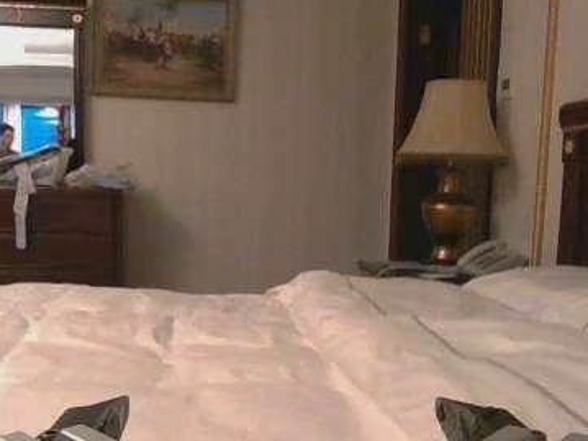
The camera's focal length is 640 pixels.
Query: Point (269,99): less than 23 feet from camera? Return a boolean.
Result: true
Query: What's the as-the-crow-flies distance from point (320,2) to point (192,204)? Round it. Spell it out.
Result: five feet
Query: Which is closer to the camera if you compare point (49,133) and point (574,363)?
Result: point (574,363)
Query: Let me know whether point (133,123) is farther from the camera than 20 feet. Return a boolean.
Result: false
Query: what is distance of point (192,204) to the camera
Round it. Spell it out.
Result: twelve feet
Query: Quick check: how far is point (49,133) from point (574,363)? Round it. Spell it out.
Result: eleven feet
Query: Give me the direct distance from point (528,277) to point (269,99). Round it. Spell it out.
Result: eight feet
